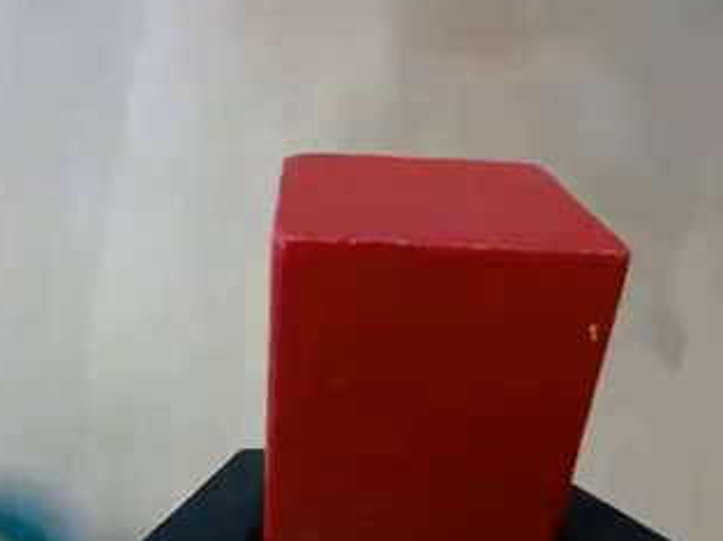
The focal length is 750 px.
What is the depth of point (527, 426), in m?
0.07
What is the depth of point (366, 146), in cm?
25.5
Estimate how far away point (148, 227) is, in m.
0.24
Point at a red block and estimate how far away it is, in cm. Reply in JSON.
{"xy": [449, 269], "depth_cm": 6.1}
